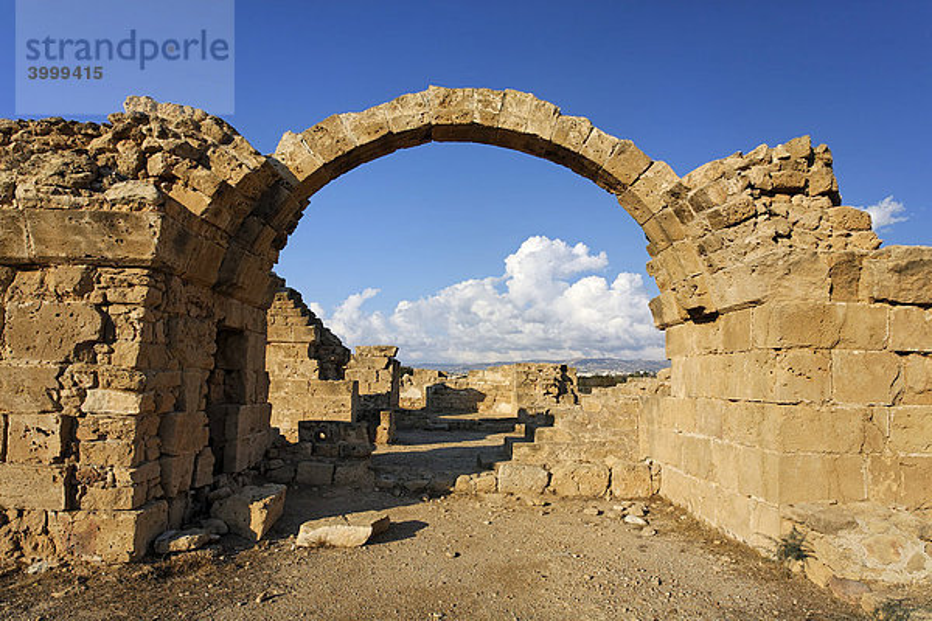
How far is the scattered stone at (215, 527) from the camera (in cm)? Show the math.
Opposite edges: (200, 522), (229, 530)
True span: about 25.7 cm
Apparent span = sqrt((229 - 200)^2 + (530 - 522)^2) = 30 px
Focal length: about 580 px
Depth = focal length * true span / apparent span = 580 * 25.7 / 30 = 496.9 cm
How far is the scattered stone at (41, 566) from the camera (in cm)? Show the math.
Opposite edges: (26, 571), (52, 565)
True span: about 19.0 cm
Apparent span = sqrt((52 - 26)^2 + (571 - 565)^2) = 27 px
Depth = focal length * true span / apparent span = 580 * 19.0 / 27 = 408.1 cm
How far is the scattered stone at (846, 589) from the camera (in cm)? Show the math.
Opposite edges: (828, 582), (870, 591)
True span: about 28.1 cm
Apparent span = sqrt((870 - 828)^2 + (591 - 582)^2) = 43 px
Depth = focal length * true span / apparent span = 580 * 28.1 / 43 = 379.0 cm
